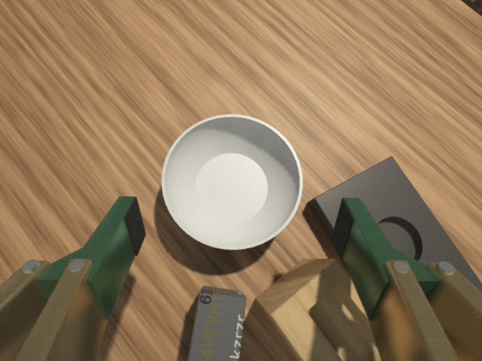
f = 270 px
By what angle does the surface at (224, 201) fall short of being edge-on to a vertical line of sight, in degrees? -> 90
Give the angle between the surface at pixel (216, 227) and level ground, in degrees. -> 44
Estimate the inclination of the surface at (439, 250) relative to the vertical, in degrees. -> 90
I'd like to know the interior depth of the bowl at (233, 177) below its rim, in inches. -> 1
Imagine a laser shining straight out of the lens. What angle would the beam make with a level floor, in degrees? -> 73
